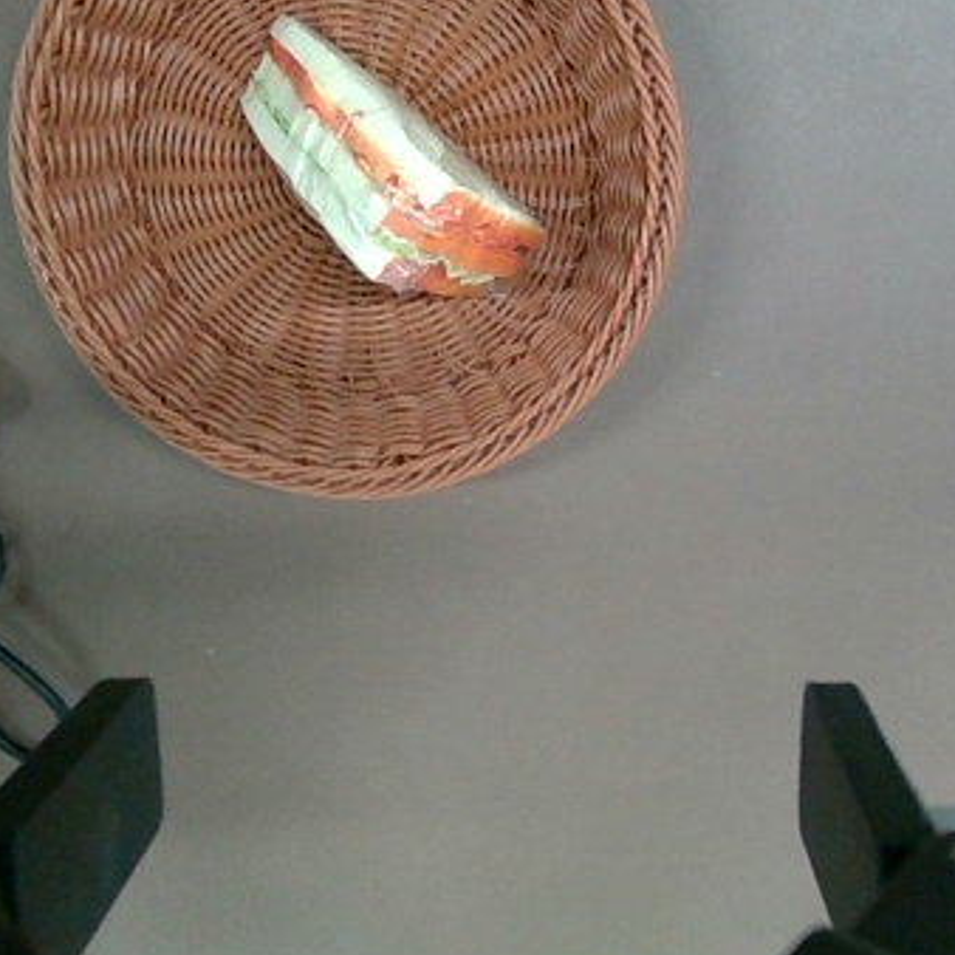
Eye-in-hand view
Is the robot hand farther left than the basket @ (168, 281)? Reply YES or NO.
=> NO
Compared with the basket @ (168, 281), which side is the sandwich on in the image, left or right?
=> right
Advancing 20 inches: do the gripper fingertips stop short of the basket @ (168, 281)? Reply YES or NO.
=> NO
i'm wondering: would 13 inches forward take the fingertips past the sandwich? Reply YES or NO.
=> YES
